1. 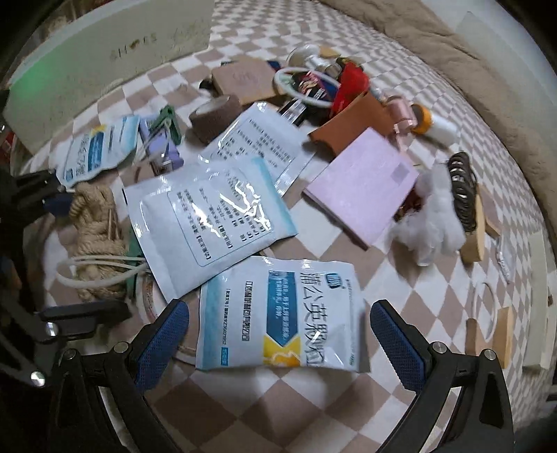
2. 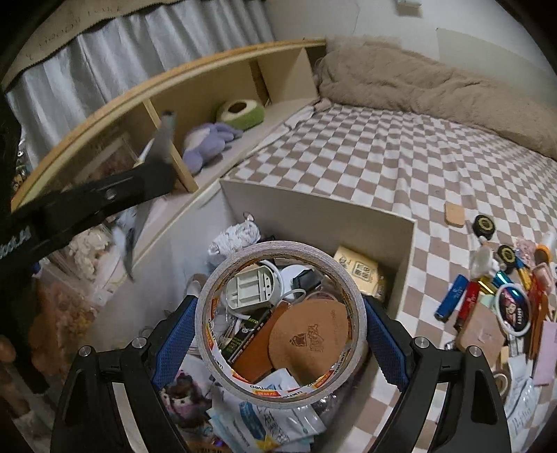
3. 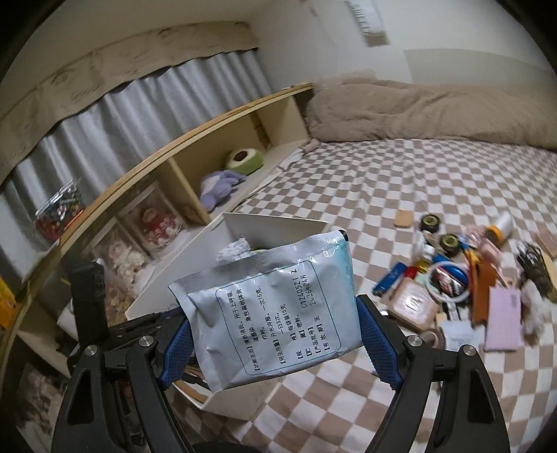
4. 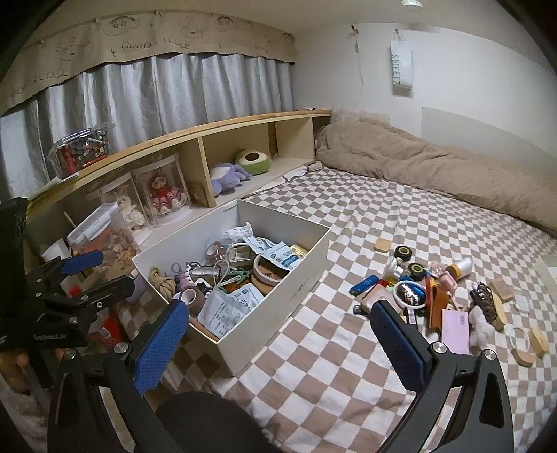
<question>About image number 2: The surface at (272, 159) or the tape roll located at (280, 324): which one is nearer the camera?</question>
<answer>The tape roll located at (280, 324), I think.</answer>
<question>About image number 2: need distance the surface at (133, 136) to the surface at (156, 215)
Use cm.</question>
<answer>roughly 20.2 cm</answer>
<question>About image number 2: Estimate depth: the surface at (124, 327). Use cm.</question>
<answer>Maybe 20.3 cm.</answer>
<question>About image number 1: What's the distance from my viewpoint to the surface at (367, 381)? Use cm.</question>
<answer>Around 11.7 cm.</answer>
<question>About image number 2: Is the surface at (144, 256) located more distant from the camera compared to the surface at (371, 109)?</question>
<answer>no</answer>
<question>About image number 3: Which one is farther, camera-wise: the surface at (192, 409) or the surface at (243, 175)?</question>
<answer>The surface at (243, 175) is further.</answer>
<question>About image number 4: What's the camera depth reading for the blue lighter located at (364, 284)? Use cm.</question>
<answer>Roughly 43.3 cm.</answer>
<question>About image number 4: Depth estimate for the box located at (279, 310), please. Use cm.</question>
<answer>Estimated at 32.6 cm.</answer>
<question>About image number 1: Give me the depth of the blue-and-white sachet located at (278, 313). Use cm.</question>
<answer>The depth is 10.2 cm.</answer>
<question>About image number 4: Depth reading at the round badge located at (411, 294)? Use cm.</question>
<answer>Close to 36.6 cm.</answer>
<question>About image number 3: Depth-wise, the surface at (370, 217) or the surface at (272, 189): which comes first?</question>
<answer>The surface at (370, 217) is nearer.</answer>
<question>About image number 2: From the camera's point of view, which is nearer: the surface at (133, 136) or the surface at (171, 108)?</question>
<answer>The surface at (133, 136) is closer to the camera.</answer>
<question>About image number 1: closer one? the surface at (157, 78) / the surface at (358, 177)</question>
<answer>It looks like the surface at (358, 177) is nearer.</answer>
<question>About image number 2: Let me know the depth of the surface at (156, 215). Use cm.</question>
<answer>That's 45.4 cm.</answer>
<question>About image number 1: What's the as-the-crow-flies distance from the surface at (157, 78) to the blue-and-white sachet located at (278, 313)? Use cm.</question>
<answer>Approximately 29.5 cm.</answer>
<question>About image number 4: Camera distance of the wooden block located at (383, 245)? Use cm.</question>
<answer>It's roughly 54.8 cm from the lens.</answer>
